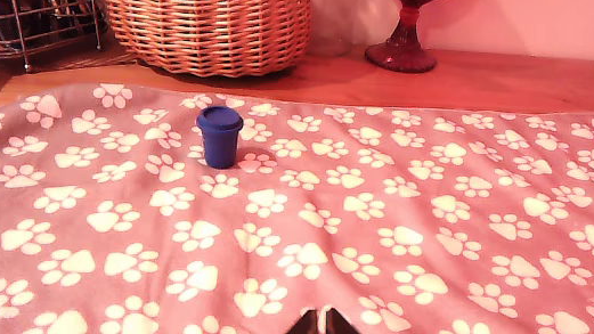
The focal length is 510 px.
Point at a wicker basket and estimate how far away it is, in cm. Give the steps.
Position in the image: (203, 6)
Opposite edges: (107, 4), (309, 4)
Apparent size = 309 - 107 = 202 px
True size: about 21.2 cm
Distance from the camera = focal length * true size / apparent size = 510 * 21.2 / 202 = 53.5 cm
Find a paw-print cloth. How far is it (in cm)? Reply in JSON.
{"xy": [115, 277], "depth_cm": 29.0}
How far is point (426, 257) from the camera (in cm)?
32.6
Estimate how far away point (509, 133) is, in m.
0.46
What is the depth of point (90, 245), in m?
0.31
